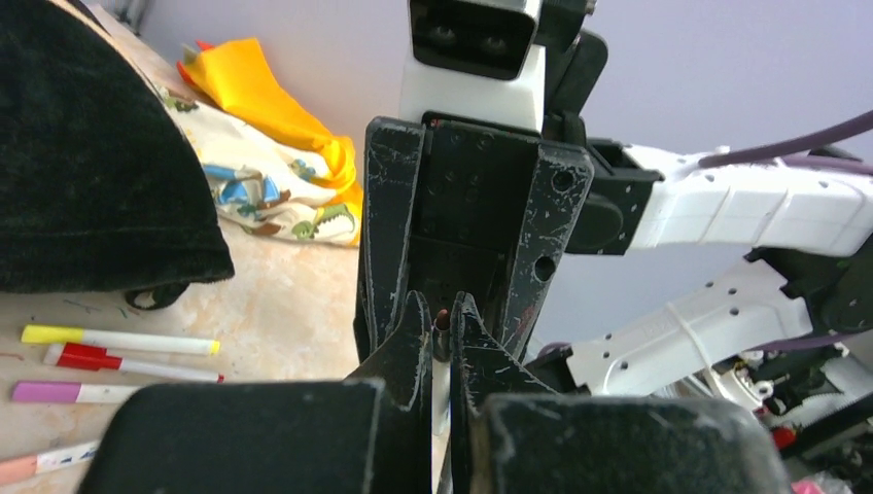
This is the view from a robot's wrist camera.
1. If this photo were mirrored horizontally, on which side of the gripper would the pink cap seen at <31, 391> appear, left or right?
Right
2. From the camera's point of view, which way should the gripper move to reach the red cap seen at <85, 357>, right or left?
Left
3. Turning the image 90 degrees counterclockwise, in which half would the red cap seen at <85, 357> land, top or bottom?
Bottom
